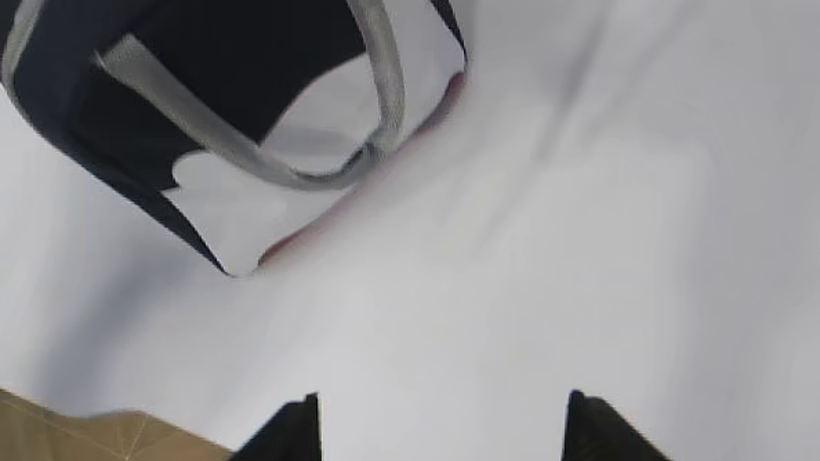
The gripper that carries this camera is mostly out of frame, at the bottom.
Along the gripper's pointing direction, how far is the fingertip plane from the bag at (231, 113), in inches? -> The bag at (231, 113) is 9.9in ahead.
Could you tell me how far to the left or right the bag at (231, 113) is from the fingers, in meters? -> It's 0.099m left.
